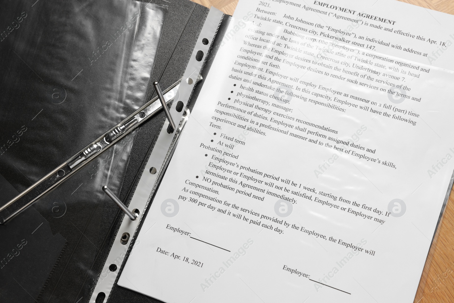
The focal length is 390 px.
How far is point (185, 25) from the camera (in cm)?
36.0
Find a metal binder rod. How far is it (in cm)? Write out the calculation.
Pixel: (164, 106)
Endpoints: (155, 82), (174, 130)
Size in pixels = √((174 - 155)² + (130 - 82)²) = 52 px
True size ≈ 4.1 cm
Depth = focal length × true size / size in pixels = 390 × 4.1 / 52 = 30.7 cm
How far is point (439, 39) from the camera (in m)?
0.335
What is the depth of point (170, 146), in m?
0.334
